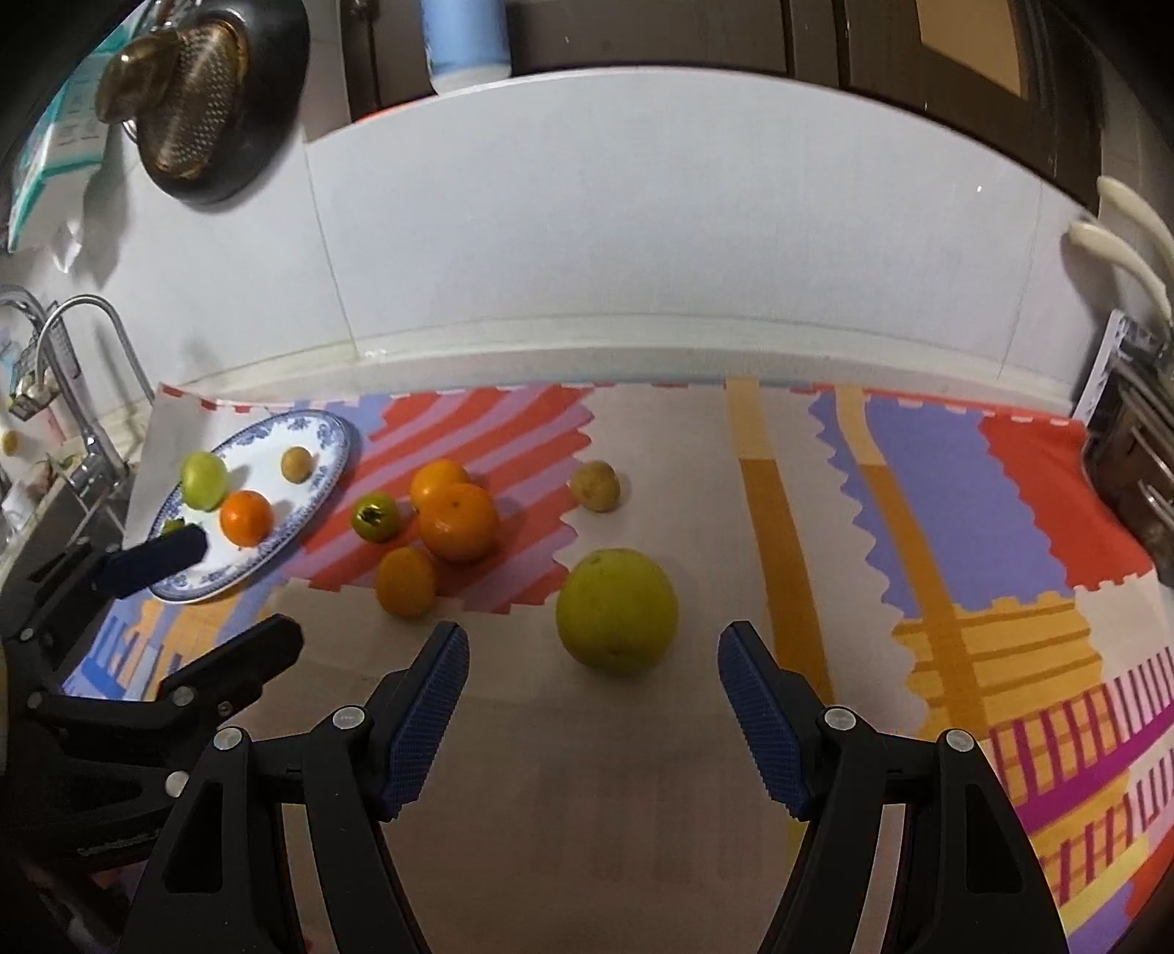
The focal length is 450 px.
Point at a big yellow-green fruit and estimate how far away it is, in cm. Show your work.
Location: (617, 601)
Edges: (590, 666), (645, 556)
Size in pixels = √((645 − 590)² + (666 − 556)²) = 123 px
Real size ≈ 4.9 cm
Depth = focal length × real size ÷ size in pixels = 450 × 4.9 ÷ 123 = 17.9 cm
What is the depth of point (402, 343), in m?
0.34
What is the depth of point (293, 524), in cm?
25.0
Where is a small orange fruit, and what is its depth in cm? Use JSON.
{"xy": [246, 514], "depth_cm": 23.3}
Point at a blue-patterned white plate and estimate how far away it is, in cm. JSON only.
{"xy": [250, 455], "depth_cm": 33.4}
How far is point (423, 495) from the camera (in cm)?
24.6
